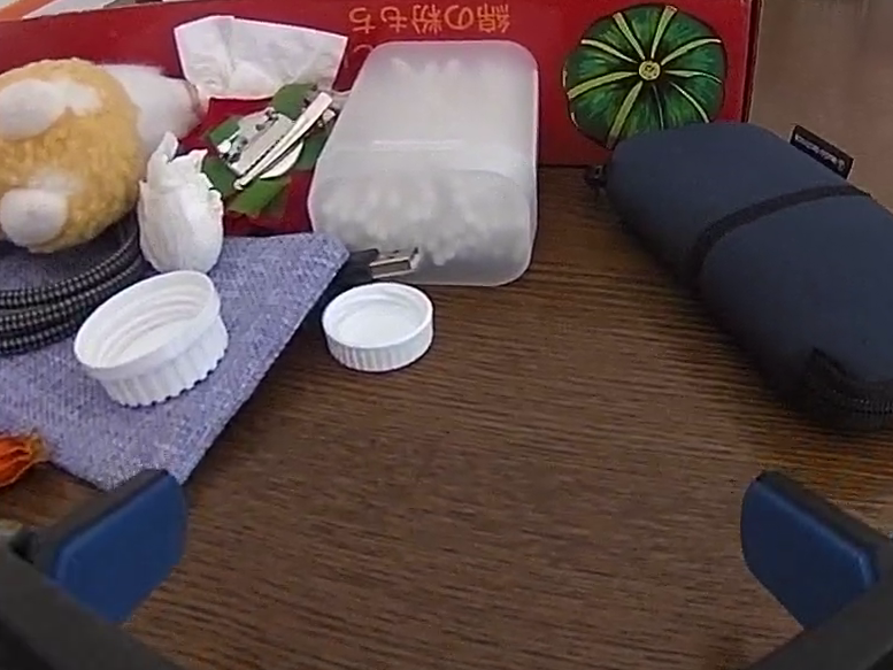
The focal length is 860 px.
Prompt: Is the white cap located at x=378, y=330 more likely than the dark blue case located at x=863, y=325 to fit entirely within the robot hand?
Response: yes

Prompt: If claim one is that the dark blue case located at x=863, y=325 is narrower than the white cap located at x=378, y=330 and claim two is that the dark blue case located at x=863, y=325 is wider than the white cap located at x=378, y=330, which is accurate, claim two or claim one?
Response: claim two

